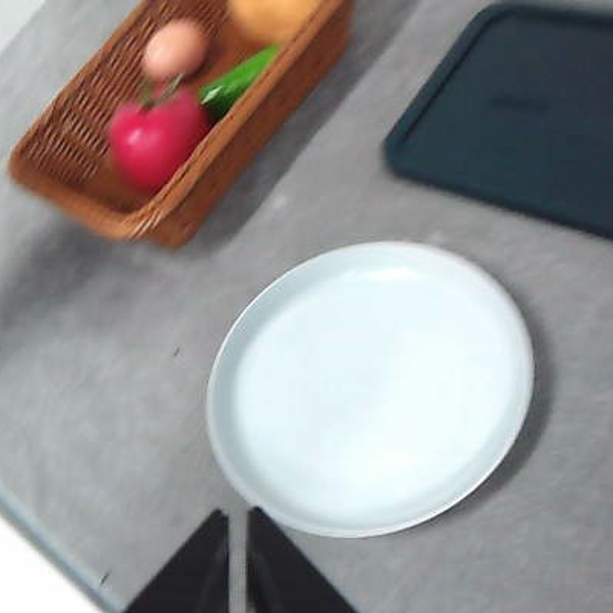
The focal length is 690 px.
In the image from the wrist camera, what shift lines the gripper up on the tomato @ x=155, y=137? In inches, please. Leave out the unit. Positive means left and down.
2.2, -1.8
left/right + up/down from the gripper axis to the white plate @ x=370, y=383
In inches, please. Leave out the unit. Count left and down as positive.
-3.1, 3.3
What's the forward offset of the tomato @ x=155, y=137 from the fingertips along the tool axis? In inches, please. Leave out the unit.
16.0
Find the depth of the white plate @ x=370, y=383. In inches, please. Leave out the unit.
15.9
